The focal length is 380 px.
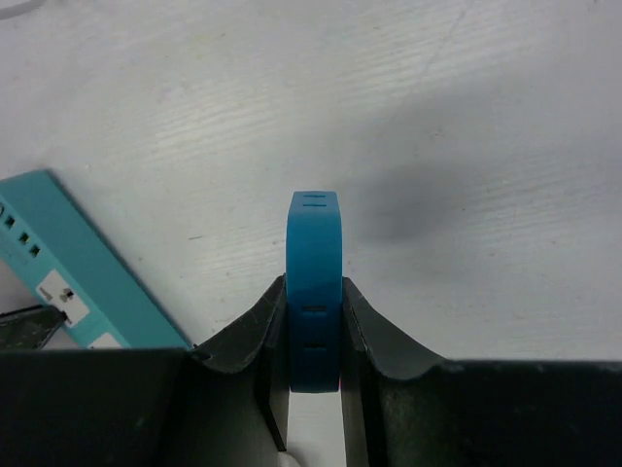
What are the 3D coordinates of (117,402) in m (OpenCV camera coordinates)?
(-0.017, 0.014, 0.032)

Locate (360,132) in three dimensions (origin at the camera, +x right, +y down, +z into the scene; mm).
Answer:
(20, -53, 190)

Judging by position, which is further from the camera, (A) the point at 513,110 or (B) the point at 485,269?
(B) the point at 485,269

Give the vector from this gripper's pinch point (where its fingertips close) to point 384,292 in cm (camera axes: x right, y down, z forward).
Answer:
(3.8, 1.2, 6.6)

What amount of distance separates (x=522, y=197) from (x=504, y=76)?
5.6 centimetres

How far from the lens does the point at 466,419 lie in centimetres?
3.1

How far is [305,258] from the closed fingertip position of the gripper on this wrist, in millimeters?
42

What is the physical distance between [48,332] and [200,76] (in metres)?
0.181

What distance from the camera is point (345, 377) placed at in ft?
0.288

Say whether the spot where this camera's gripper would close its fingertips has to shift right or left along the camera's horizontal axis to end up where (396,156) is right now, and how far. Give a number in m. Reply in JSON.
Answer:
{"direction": "right", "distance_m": 0.040}

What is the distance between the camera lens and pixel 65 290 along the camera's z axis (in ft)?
0.769

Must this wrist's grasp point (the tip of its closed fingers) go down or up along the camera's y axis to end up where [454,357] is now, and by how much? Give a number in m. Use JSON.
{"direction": "down", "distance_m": 0.050}

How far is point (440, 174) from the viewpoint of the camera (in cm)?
18.6

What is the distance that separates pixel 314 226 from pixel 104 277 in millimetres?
190

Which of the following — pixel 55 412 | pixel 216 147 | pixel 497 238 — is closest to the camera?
pixel 55 412

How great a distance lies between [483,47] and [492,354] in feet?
0.515

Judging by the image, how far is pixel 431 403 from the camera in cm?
3.6

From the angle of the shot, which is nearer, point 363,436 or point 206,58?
point 363,436

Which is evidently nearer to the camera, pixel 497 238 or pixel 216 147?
pixel 497 238

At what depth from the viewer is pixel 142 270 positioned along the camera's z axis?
25.7 cm

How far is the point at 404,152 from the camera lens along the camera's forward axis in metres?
0.187

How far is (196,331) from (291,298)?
17.5 cm

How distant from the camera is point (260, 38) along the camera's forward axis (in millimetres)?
186

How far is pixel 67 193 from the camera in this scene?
25.1 cm

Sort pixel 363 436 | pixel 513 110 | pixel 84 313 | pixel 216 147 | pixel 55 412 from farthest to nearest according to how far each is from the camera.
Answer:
1. pixel 84 313
2. pixel 216 147
3. pixel 513 110
4. pixel 363 436
5. pixel 55 412

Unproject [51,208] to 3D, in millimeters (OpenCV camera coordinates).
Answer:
(-166, -19, 236)

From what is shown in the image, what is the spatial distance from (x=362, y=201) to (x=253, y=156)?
64 mm
